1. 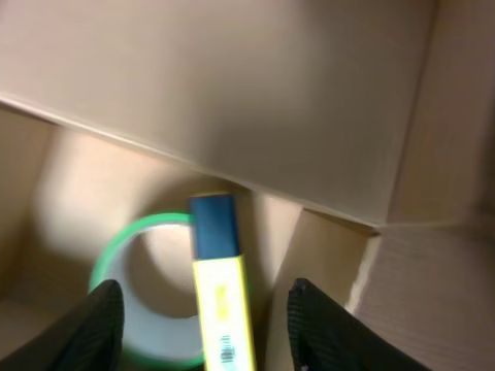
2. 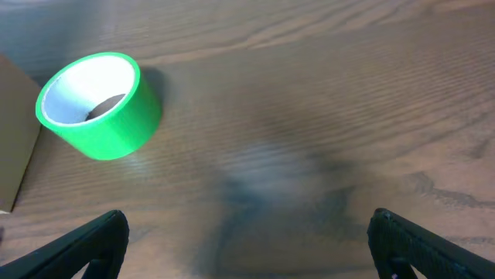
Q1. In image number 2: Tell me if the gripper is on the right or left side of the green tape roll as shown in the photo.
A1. Right.

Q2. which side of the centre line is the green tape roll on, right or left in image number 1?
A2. Left.

